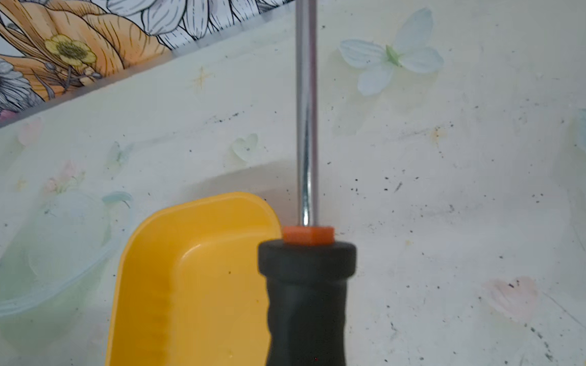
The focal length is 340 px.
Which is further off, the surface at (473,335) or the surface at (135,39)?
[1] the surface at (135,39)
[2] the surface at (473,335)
1
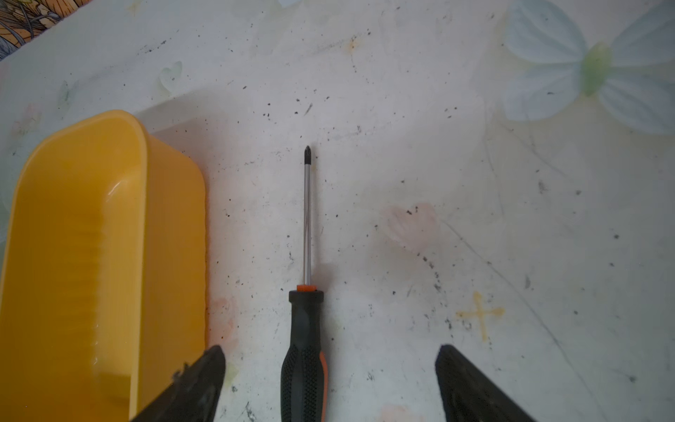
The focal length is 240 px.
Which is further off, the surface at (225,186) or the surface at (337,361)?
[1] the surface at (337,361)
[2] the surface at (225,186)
2
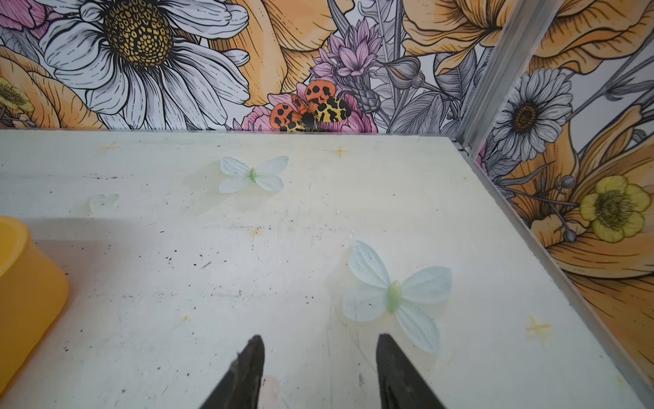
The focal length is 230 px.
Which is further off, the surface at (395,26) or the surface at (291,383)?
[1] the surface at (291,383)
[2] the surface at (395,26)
2
